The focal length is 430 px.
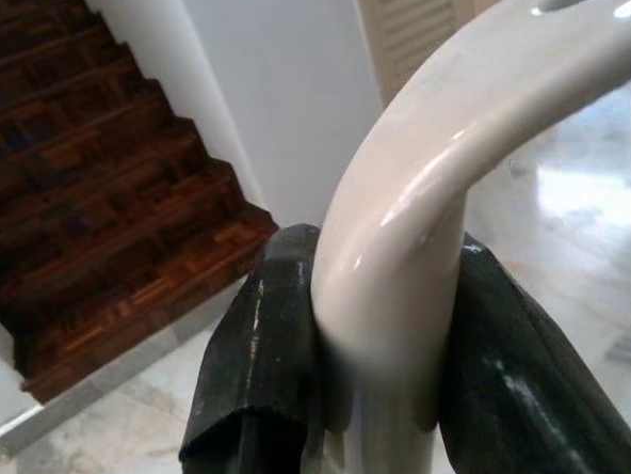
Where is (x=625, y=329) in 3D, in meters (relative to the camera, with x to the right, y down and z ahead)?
(0.666, 0.199, 0.942)

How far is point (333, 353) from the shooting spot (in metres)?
0.064

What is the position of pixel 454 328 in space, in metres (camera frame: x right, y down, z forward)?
(0.020, 0.013, 0.062)

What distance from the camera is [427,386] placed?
63 millimetres

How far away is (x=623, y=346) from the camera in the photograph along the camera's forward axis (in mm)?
919

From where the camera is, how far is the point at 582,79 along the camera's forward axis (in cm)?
7.1

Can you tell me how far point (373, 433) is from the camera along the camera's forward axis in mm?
70

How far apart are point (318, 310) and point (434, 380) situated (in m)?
0.020

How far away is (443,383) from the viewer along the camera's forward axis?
6.4 cm

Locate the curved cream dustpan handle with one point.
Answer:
(411, 202)

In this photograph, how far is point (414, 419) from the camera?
0.067 meters

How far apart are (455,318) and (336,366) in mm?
19

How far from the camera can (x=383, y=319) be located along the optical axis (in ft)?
0.192
